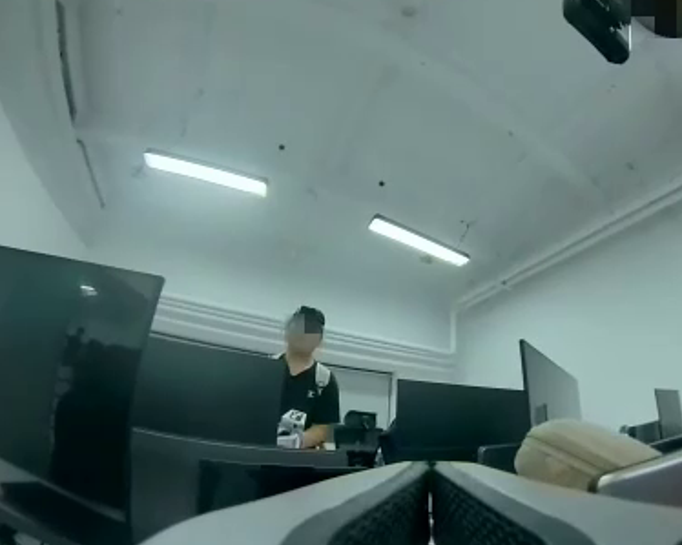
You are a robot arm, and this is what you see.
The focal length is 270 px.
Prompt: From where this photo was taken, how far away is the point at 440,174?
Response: 2613 mm

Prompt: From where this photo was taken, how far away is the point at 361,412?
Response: 2388 mm

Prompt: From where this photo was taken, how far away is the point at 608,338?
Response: 1653 mm

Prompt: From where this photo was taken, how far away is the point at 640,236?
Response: 1592 mm

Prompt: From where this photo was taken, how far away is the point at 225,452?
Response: 451 mm

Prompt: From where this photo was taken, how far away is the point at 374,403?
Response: 3399 mm

